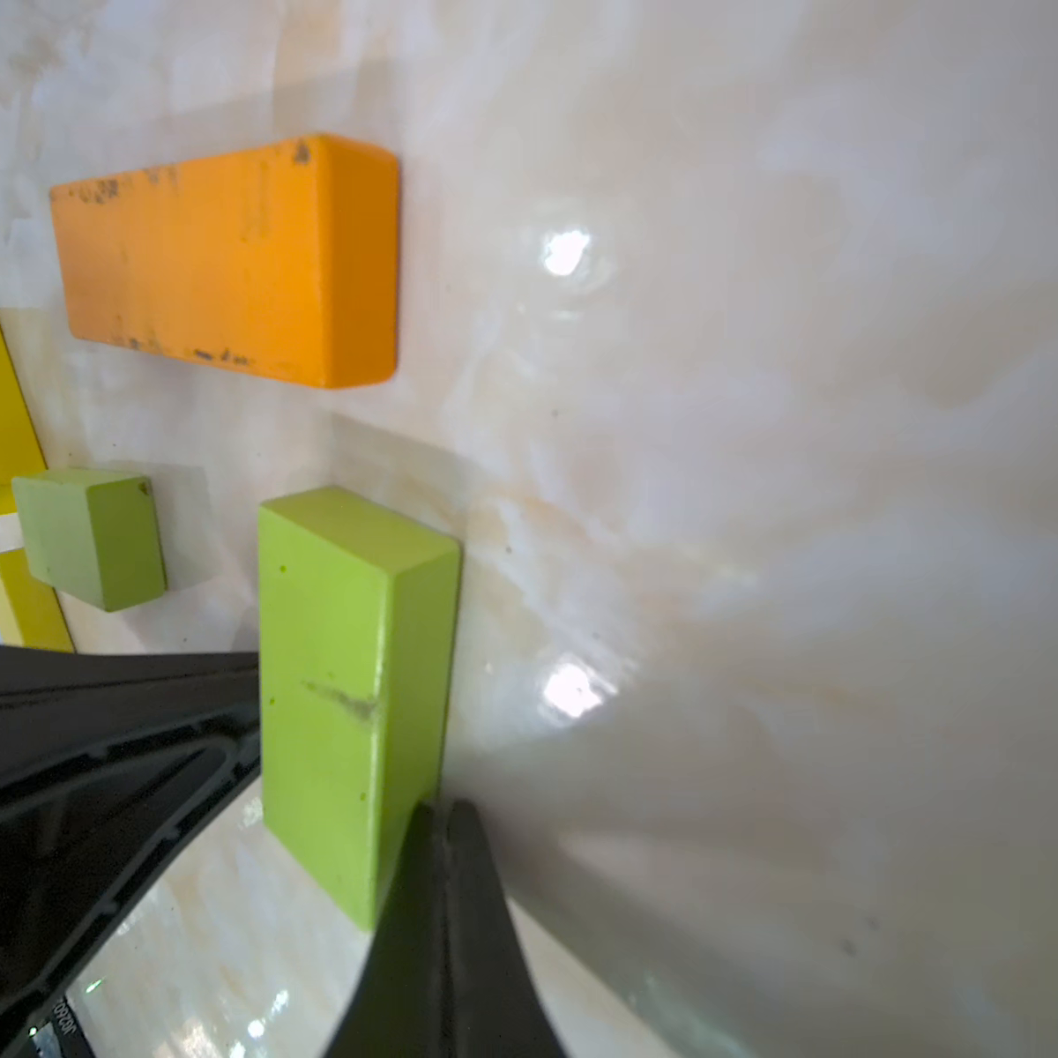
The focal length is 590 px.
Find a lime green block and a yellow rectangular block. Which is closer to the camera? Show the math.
Lime green block: at (359, 570), depth ≈ 7.3 cm
Yellow rectangular block: at (24, 600), depth ≈ 21.3 cm
Comparison: 7.3 < 21.3
Closer: lime green block
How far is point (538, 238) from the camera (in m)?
0.067
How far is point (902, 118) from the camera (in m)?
0.047
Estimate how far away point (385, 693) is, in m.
0.075
